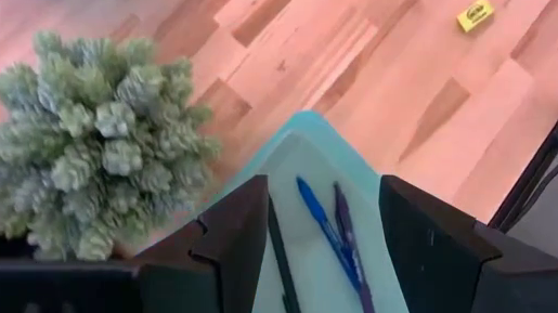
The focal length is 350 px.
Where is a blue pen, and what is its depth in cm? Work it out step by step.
Pixel: (313, 205)
Edge pixels: (297, 177), (358, 281)
Span in the image = sqrt((358 - 297)**2 + (281 - 177)**2) = 121 px
Physical span ~ 11.9 cm
Depth = focal length * physical span / span in the image = 350 * 11.9 / 121 = 34.4 cm
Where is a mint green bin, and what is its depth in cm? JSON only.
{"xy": [307, 151], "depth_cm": 35.2}
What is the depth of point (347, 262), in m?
0.345
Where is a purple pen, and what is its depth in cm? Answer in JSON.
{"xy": [342, 214], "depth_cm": 35.0}
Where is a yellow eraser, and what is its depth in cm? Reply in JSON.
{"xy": [480, 10], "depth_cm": 39.6}
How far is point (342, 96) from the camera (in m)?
0.363
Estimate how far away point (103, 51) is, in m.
0.217
